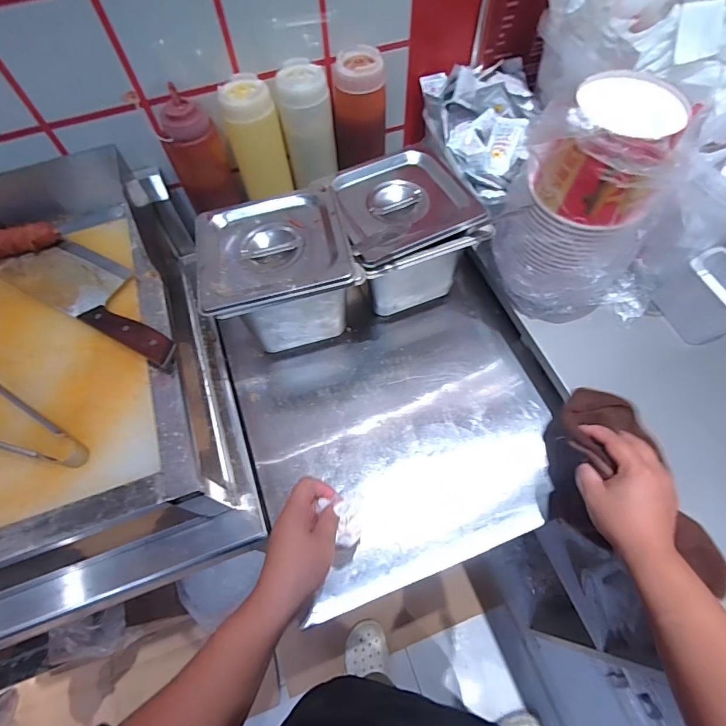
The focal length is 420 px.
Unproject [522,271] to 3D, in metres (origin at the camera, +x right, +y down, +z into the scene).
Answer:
(0.197, -0.112, 0.520)

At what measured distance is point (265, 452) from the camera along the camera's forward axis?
53.3 cm

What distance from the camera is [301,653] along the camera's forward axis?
108.4cm

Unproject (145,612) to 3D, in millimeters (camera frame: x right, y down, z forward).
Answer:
(-397, 456, 771)

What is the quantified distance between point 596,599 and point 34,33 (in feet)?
3.546

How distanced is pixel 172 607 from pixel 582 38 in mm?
1122

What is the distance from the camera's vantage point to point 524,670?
1064 millimetres

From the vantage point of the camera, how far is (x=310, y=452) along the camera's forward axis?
20.88 inches

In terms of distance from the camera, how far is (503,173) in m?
0.567

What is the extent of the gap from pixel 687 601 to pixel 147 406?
0.505 metres

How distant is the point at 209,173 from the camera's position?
1.858 feet

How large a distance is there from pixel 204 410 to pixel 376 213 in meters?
0.329

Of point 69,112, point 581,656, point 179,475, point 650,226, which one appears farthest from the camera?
point 581,656

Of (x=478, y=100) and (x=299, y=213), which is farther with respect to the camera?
(x=478, y=100)

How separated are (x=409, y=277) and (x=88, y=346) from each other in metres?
0.390

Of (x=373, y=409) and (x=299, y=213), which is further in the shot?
(x=373, y=409)

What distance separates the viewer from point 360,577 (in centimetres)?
46.9

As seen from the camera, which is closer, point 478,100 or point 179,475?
point 179,475

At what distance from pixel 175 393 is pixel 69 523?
0.477 feet

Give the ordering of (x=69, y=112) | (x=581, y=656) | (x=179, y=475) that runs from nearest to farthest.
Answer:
(x=179, y=475) → (x=69, y=112) → (x=581, y=656)

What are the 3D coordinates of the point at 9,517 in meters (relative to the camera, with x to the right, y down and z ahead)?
(-0.327, 0.143, 0.390)

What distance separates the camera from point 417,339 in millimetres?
606

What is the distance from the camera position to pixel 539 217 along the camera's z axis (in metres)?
0.458
